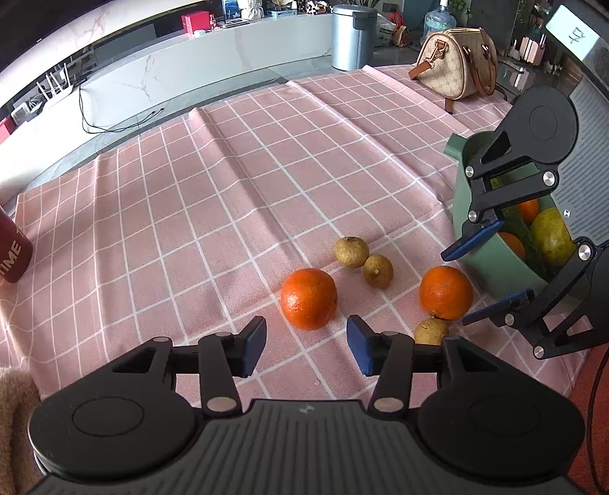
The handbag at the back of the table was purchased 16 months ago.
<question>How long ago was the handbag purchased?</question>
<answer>16 months ago</answer>
<question>What's the distance to the beige handbag at (454, 65) from the camera position, in mm?</question>
<answer>352</answer>
<question>From where this photo was taken, how far away is the spot at (284, 210), in mm?</question>
<answer>267</answer>
<question>What's the extra depth of the spot at (403, 34) beyond the spot at (401, 273), in mm?</question>
<answer>1389</answer>
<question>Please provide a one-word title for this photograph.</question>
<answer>Robotics</answer>
<question>Say the depth of the pink checked tablecloth at (228, 182). I need it in mm.</question>
<answer>287</answer>
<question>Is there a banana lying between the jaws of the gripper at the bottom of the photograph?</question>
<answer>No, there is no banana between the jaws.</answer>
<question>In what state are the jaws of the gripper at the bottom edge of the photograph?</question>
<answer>Open</answer>
